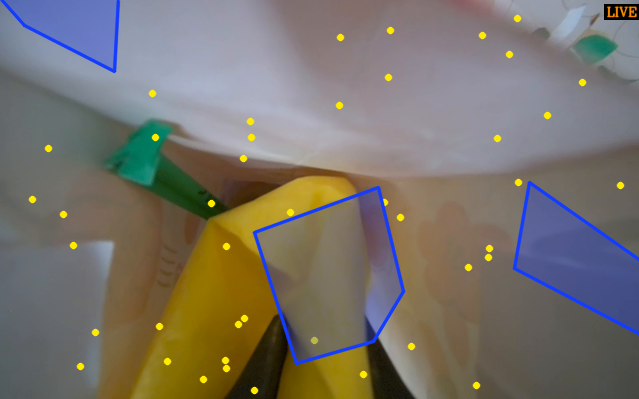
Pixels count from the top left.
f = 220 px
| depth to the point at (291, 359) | 8 cm |
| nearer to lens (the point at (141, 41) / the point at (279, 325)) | the point at (141, 41) |
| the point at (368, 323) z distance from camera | 8 cm |
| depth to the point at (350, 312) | 8 cm |
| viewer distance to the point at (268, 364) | 7 cm |
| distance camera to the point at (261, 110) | 6 cm |
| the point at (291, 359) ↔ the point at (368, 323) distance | 3 cm |
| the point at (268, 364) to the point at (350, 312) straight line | 3 cm |
